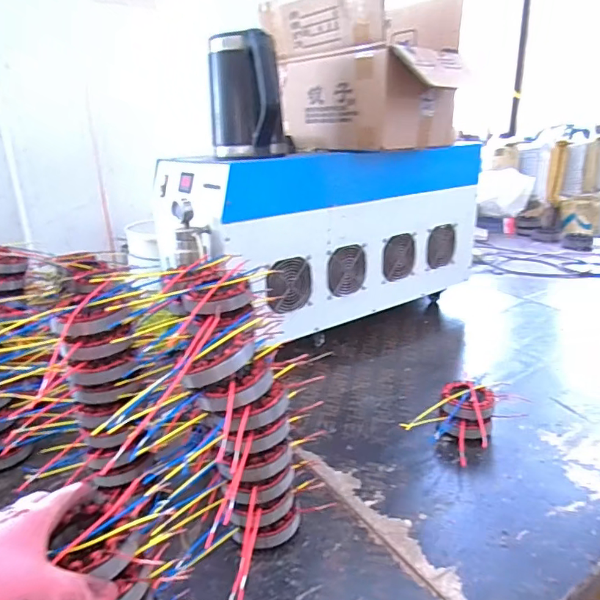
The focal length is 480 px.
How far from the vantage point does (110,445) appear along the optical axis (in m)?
0.618

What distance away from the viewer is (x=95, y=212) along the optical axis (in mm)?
1562

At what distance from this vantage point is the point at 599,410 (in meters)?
0.819

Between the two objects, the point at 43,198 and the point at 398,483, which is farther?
the point at 43,198

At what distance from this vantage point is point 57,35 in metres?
1.381

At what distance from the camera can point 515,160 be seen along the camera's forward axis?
238.9 centimetres

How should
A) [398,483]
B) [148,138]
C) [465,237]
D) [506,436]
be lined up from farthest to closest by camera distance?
[148,138] > [465,237] > [506,436] > [398,483]

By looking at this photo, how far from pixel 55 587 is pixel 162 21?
5.322 ft

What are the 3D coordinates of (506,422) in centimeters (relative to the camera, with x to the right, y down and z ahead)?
(34.7, 20.6, 80.0)

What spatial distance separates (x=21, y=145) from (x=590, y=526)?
65.44 inches

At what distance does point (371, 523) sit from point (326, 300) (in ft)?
1.744

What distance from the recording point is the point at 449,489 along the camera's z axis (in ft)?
2.161

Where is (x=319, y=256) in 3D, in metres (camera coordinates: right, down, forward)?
(0.042, -0.093, 1.010)

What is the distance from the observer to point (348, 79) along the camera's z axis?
93.5cm

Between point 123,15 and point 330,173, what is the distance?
96.9 cm

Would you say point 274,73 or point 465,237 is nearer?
point 274,73

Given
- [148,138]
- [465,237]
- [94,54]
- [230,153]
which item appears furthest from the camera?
[148,138]

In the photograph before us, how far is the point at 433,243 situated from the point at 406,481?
2.268 ft

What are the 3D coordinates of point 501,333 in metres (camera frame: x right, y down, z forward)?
(0.524, 0.088, 1.240)

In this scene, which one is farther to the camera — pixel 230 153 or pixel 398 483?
pixel 230 153

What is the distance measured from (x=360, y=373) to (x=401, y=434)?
223 mm

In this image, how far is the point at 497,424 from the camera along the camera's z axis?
0.800 meters

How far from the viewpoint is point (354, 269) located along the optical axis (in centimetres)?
107.2
